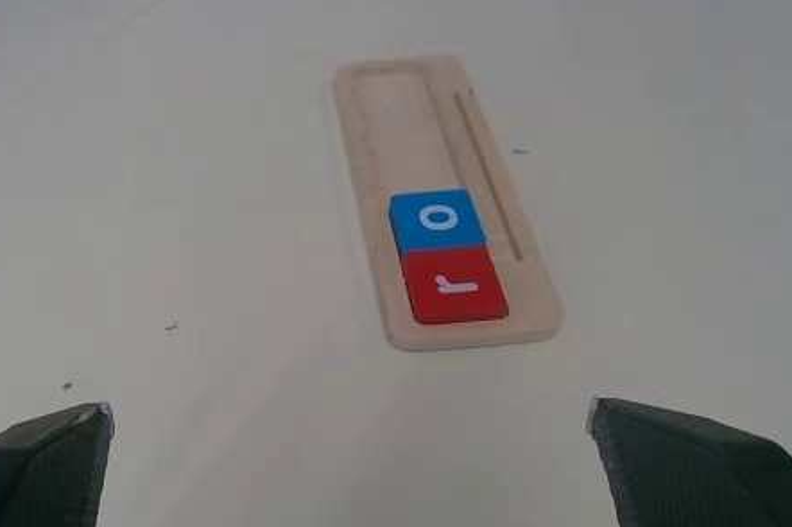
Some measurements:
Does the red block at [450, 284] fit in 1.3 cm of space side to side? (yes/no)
No
